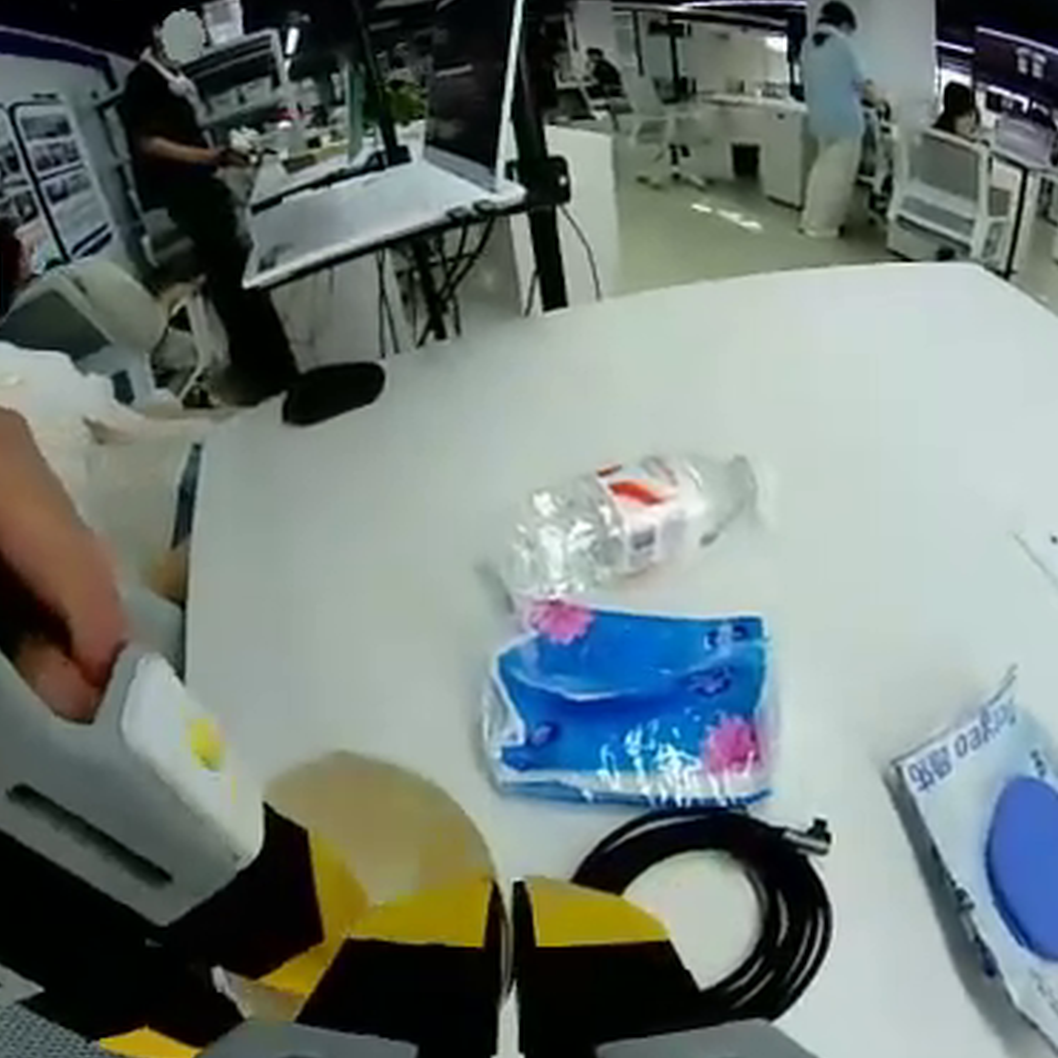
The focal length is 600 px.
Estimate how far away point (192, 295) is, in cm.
146.0
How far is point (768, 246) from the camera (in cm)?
259.1
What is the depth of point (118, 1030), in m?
0.084
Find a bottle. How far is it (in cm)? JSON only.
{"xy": [594, 529], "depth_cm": 30.8}
